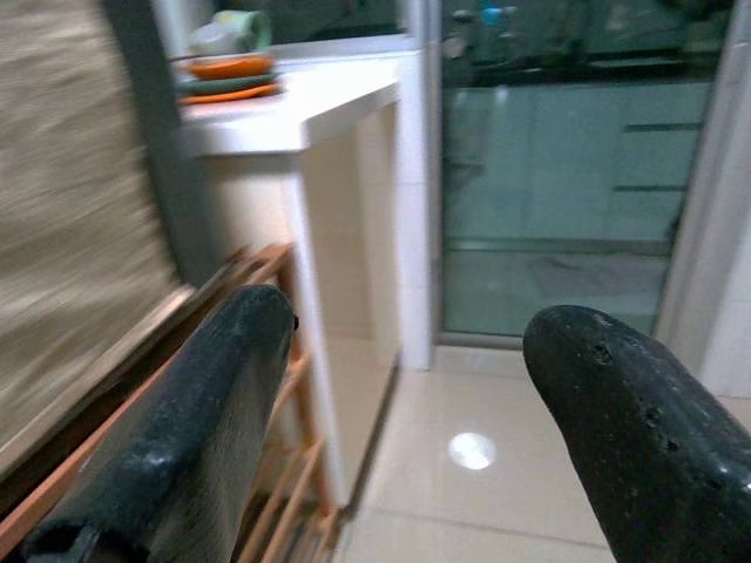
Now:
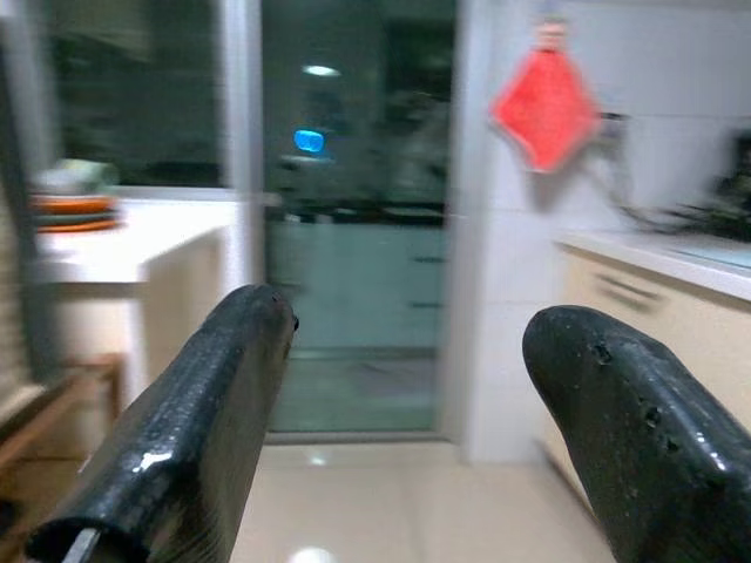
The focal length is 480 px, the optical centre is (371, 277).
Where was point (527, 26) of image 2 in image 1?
out of view
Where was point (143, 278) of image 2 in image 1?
[301, 148]
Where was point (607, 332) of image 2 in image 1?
on the gripper
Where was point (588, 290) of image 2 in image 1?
out of view
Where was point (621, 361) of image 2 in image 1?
on the gripper
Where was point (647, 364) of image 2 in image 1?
on the gripper
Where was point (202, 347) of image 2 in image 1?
on the gripper
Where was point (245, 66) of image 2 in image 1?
out of view
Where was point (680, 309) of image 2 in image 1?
out of view
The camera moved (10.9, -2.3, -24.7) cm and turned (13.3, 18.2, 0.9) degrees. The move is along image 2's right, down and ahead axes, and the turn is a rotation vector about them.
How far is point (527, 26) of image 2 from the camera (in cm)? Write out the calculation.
Match in image 1: out of view, so can't triangulate
Depth ≈ 113.5 cm
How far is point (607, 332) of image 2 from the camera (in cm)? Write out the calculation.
Match in image 1: it moves with the camera, so can't triangulate
Depth ≈ 7.7 cm
